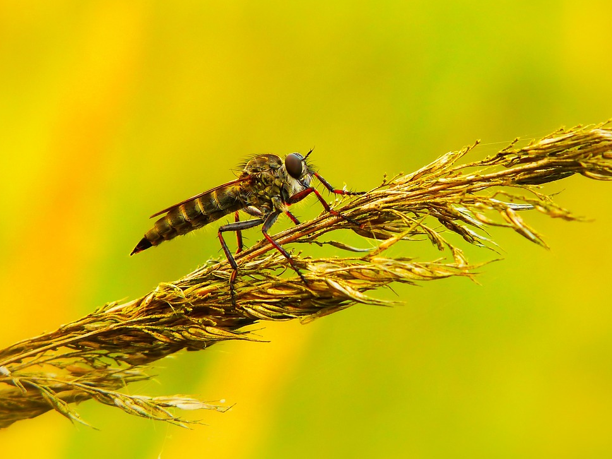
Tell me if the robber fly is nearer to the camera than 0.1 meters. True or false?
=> true
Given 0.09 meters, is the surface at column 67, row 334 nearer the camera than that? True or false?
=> true
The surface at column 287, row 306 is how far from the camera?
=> about 0.039 meters
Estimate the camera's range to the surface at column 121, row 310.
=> about 0.041 meters
